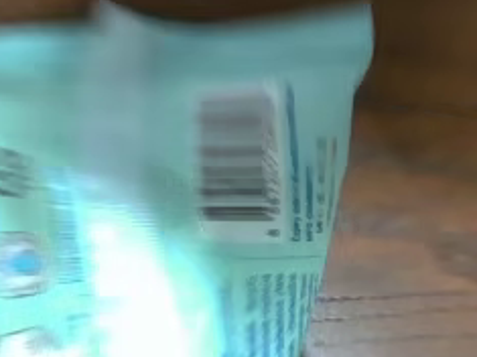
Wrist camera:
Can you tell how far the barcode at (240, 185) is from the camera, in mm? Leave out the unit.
121

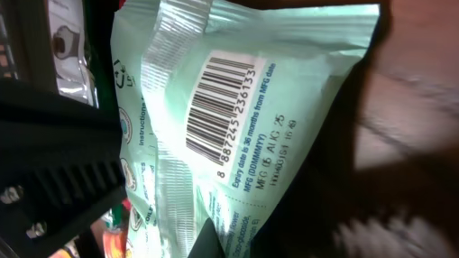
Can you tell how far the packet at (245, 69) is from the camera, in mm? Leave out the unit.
72

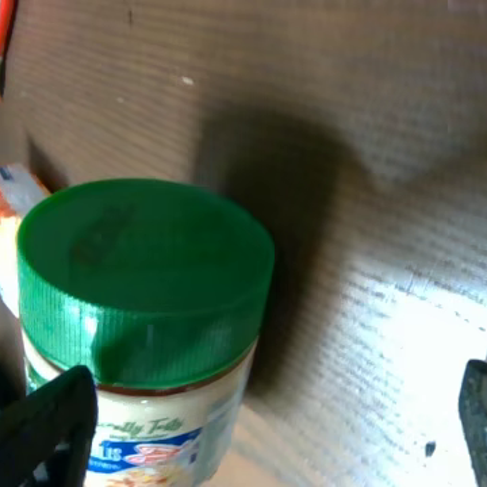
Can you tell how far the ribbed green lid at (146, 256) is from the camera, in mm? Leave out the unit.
107

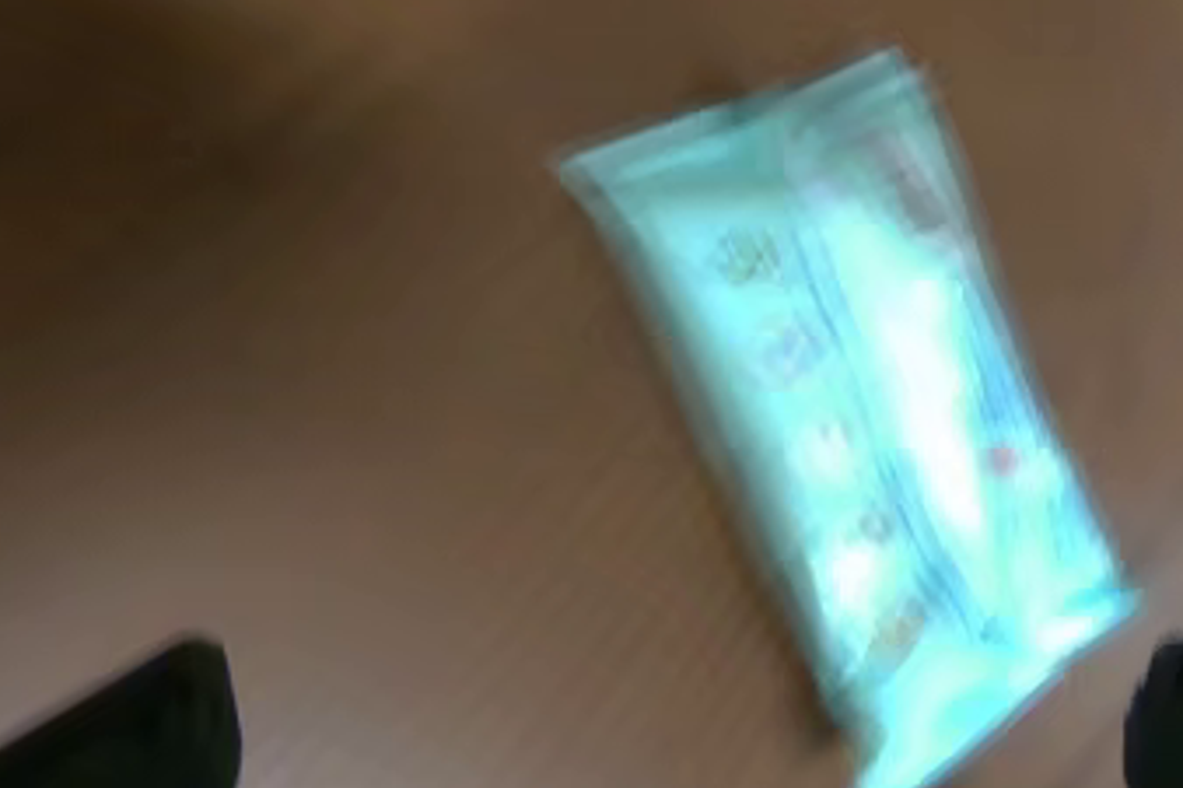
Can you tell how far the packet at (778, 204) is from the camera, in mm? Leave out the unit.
232

